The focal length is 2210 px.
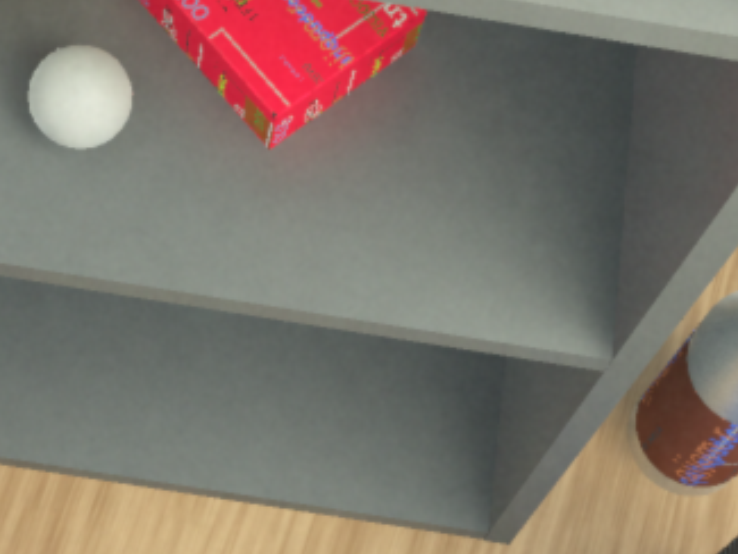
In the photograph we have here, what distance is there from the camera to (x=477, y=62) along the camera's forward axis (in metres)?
0.787

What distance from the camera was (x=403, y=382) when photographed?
981 mm

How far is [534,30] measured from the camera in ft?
2.609

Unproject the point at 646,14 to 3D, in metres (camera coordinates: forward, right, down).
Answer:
(0.540, 0.067, -0.064)

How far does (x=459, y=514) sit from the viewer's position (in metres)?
0.963

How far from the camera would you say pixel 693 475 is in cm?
96.5

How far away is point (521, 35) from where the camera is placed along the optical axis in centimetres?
79.4

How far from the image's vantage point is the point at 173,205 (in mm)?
751

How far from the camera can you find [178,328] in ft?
3.204

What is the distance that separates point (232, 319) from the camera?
98.2cm
